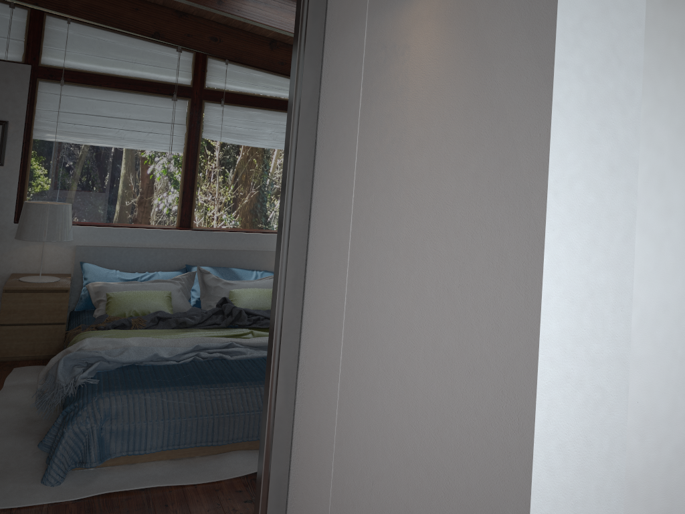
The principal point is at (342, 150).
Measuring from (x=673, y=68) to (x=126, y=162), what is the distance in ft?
14.9

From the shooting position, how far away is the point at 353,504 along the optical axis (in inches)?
42.6

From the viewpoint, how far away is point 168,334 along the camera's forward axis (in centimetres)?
369

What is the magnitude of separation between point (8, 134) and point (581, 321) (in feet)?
16.2

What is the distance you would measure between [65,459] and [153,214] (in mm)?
2803

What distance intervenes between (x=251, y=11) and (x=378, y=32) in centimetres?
325

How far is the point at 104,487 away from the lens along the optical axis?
2.53 meters

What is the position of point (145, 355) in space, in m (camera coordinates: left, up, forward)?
(1.10, -1.14, 3.27)

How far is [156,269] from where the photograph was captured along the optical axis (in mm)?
5070

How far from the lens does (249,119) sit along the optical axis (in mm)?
5597

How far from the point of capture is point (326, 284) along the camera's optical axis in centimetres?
129

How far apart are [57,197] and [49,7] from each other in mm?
1617

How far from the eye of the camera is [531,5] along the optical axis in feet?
2.53

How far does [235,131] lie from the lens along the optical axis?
18.1ft

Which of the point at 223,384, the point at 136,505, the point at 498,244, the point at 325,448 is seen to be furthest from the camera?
the point at 223,384

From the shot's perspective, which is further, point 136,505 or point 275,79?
point 275,79

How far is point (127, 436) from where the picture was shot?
8.94 ft

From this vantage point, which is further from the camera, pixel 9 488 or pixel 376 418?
pixel 9 488

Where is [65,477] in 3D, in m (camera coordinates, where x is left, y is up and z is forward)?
(1.22, -1.44, 2.58)

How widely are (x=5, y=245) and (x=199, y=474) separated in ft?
9.45

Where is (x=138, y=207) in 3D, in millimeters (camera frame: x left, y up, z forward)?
(1816, -504, 5188)

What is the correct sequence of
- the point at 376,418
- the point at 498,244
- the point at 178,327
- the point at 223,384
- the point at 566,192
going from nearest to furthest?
the point at 566,192 → the point at 498,244 → the point at 376,418 → the point at 223,384 → the point at 178,327

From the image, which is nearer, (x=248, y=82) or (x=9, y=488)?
(x=9, y=488)
